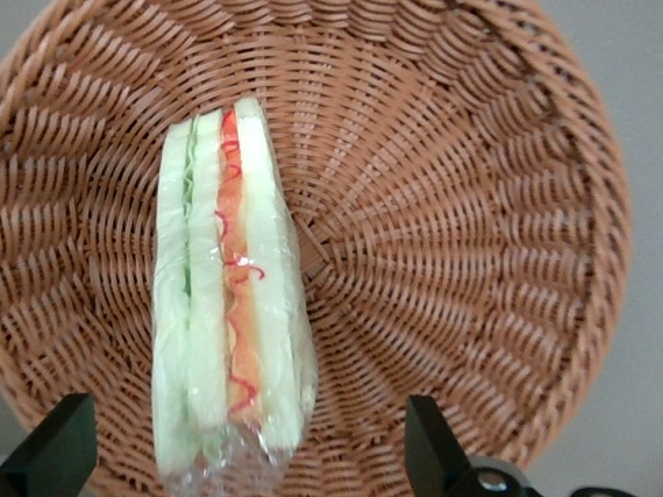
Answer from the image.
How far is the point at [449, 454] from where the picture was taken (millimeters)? 119 mm
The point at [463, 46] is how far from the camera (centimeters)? 22.8 cm
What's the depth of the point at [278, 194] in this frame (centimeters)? 21.1 cm
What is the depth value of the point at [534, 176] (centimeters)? 24.8 cm
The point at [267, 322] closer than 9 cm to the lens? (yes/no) no
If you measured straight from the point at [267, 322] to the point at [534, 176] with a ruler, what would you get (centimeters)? 14.4 cm
